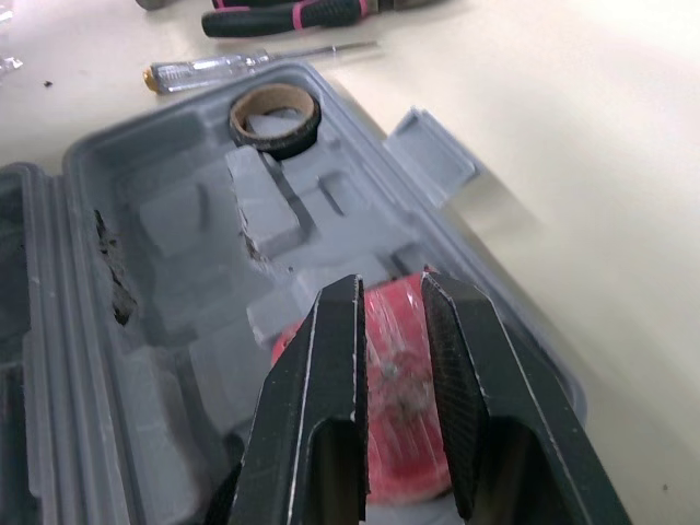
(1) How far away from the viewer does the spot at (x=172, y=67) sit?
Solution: 0.238 metres.
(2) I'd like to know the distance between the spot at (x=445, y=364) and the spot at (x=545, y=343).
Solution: 0.064 metres.
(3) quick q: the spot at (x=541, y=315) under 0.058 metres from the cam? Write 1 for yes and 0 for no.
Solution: 0
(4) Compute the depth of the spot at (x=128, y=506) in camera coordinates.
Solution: 0.107 metres.
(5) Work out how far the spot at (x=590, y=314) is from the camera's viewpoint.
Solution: 0.142 metres.
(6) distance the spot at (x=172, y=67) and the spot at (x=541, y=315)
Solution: 0.228 metres.
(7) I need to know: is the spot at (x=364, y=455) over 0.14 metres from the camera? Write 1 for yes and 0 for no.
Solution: 0
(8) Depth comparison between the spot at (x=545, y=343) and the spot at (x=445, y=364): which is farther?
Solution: The spot at (x=545, y=343).
